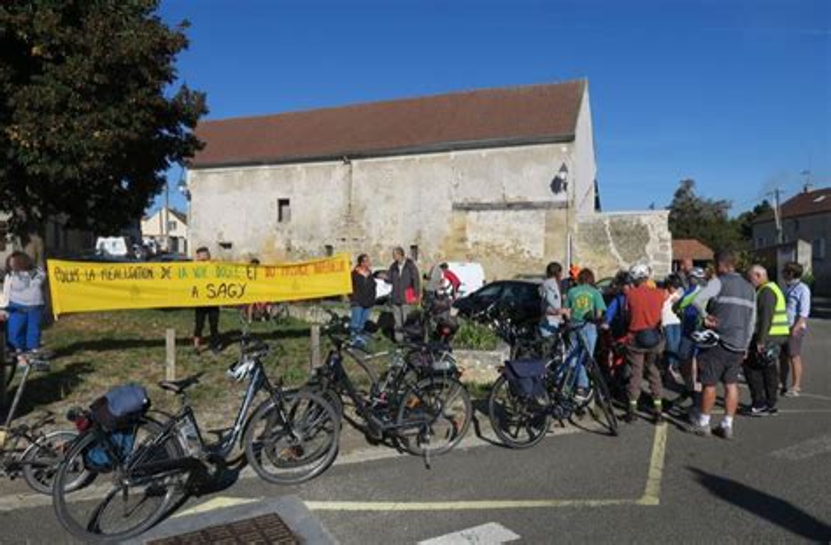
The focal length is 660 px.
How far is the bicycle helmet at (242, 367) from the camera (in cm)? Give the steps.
Endpoints: (227, 375), (255, 359)
Real size ≈ 25.3 cm
Size in the image = sqrt((255 - 227)^2 + (375 - 359)^2) = 32 px
Depth = focal length * real size / size in the image = 660 * 25.3 / 32 = 521.8 cm
